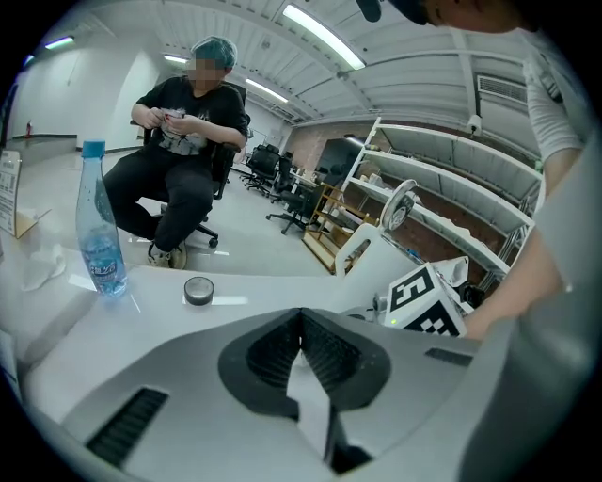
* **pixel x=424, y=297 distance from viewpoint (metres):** 0.10
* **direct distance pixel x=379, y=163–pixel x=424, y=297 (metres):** 2.17
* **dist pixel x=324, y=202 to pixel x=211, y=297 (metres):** 1.76
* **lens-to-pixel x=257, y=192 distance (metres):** 3.27
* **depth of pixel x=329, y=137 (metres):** 3.15
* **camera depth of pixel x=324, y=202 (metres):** 1.82
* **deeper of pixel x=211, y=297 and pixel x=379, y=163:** pixel x=379, y=163
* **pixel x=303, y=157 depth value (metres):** 3.97
